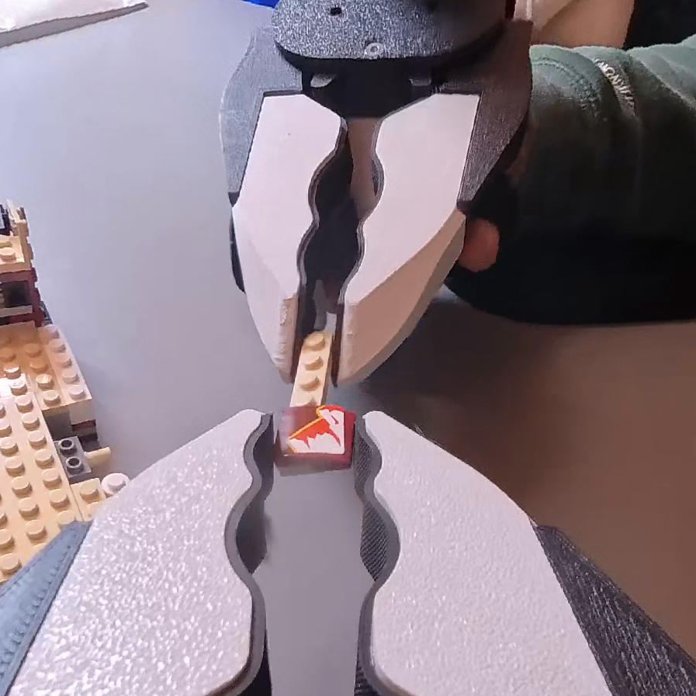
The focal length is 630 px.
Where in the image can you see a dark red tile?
[316,438]

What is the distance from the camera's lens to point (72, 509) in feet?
0.539

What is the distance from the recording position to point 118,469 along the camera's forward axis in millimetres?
202

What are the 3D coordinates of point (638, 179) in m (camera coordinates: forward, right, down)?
(0.322, 0.135, -0.074)

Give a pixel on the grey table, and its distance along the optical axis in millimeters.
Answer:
(95, 137), 382 millimeters

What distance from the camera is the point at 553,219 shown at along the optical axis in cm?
33.5

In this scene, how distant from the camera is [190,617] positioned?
73mm

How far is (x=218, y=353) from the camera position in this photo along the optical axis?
0.852 feet

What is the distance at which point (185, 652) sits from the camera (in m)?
0.068

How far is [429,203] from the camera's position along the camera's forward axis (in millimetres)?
179

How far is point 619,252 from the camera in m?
0.354
